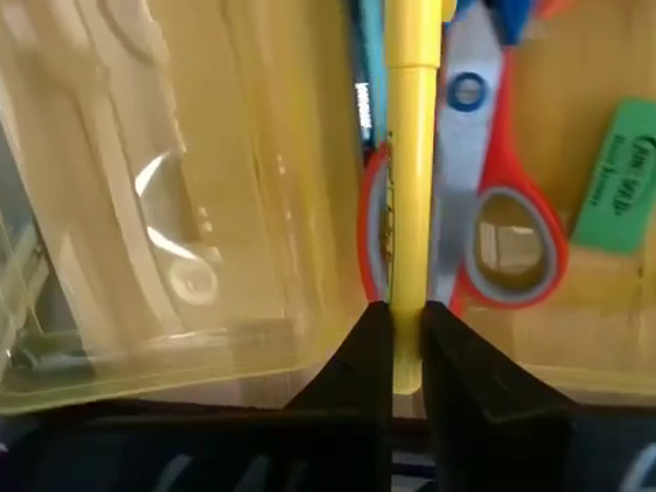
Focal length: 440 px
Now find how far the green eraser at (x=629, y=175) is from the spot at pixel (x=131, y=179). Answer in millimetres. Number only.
194
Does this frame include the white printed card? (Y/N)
N
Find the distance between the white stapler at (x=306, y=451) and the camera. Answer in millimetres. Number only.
Not in this picture
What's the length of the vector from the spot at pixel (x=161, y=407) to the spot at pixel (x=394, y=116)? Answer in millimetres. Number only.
220
